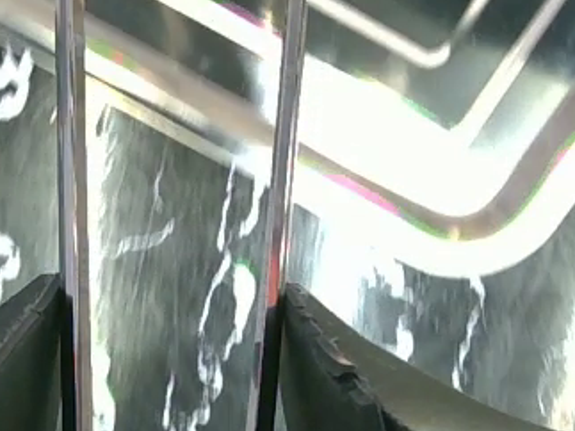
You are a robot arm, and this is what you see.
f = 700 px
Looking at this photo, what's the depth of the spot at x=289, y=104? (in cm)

Roughly 26.0 centimeters.

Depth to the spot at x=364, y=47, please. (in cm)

Somewhere near 25.7 centimeters.

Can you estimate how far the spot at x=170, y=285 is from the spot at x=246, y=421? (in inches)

Somewhere around 2.6 inches.

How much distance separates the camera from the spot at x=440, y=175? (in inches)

10.7 inches.

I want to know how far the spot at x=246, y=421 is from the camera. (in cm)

Close to 29.5 centimeters.

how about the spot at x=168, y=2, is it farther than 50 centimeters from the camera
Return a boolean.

false

